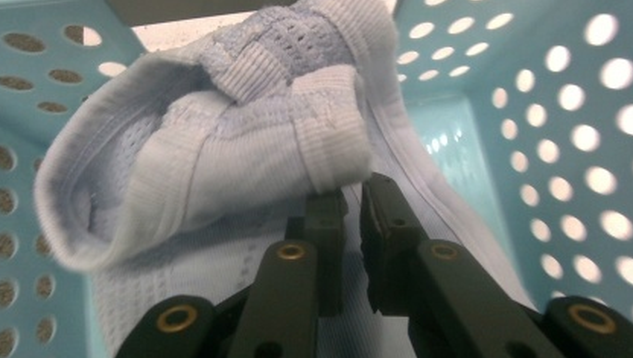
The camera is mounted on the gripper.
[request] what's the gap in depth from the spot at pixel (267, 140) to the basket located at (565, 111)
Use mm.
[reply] 32 millimetres.
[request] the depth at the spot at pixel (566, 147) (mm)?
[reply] 118 millimetres.
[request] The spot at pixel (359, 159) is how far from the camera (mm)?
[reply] 86 millimetres.
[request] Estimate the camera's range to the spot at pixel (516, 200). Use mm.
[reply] 145 millimetres.
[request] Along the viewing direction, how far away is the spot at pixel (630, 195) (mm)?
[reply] 100 millimetres.
